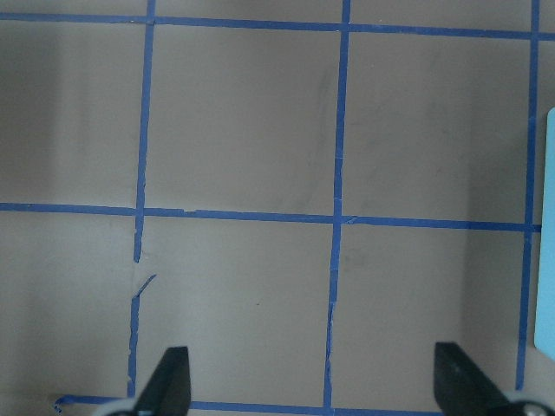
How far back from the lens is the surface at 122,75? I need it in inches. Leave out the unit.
19.6
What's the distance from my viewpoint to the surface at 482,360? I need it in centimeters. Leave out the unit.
49.8
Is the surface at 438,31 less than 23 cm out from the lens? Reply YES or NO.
NO
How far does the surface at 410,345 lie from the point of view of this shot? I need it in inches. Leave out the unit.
19.6
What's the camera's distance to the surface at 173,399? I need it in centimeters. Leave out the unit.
12.3
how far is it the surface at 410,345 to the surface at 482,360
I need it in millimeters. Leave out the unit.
92
